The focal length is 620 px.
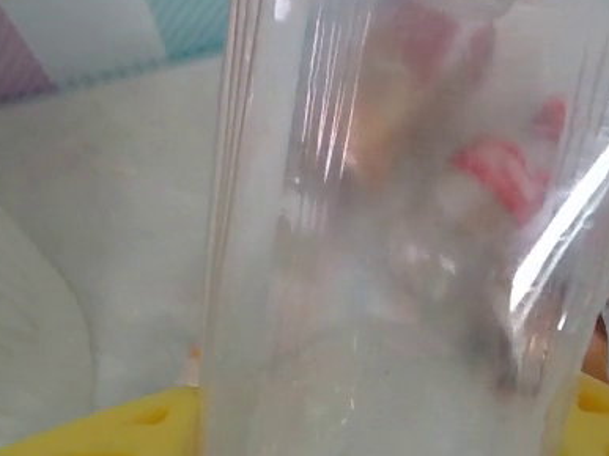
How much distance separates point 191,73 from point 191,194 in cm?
10.3

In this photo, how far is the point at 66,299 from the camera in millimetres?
351

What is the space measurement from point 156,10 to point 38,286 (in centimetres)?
22.2

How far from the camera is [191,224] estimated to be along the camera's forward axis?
0.40m

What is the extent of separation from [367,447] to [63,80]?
0.47 metres

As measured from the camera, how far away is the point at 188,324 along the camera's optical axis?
37.3cm

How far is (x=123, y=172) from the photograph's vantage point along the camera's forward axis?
0.42 m

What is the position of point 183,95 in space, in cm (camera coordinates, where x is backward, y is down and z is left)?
(-44.8, -9.6, 8.6)

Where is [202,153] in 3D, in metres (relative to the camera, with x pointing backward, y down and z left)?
(-0.425, -0.051, 0.069)

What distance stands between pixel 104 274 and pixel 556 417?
0.35m

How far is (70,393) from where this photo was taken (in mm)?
324

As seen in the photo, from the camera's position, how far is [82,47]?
0.45 metres

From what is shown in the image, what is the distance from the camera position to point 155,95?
45.0cm

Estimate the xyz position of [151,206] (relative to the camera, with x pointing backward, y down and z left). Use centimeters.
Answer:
(-41.0, -1.4, 9.8)

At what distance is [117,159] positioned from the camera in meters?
0.43

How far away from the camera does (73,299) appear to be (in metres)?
0.37

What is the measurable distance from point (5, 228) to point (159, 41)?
21.4cm

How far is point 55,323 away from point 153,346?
6.8 cm
